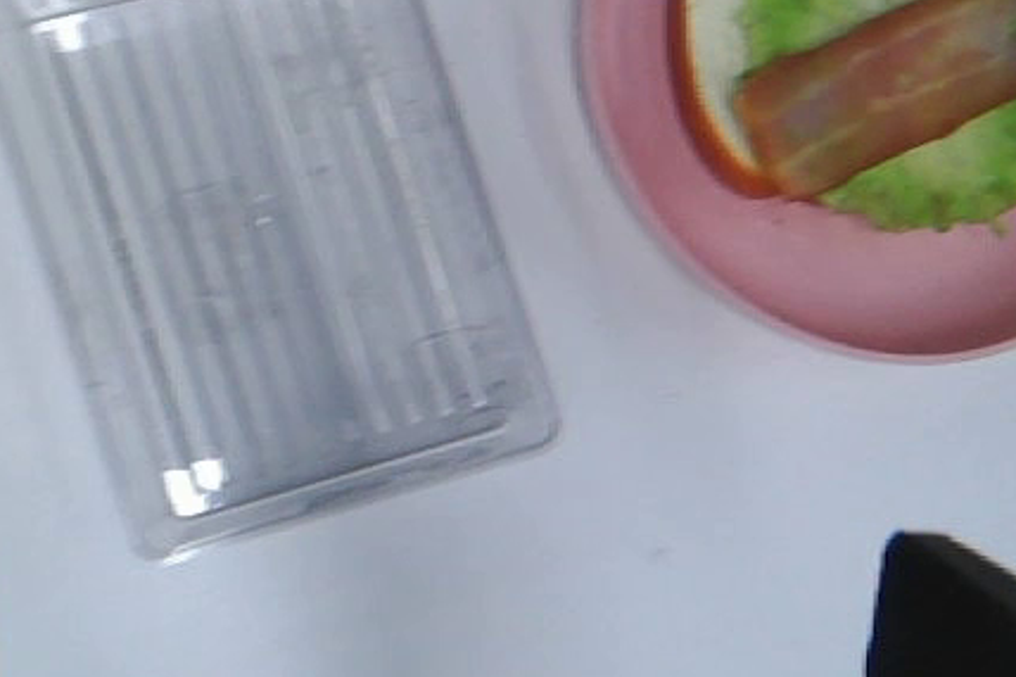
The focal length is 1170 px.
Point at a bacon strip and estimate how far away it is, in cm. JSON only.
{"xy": [827, 110], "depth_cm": 38.0}
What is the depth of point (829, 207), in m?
0.403
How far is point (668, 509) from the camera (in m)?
0.402
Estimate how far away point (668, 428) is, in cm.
40.4
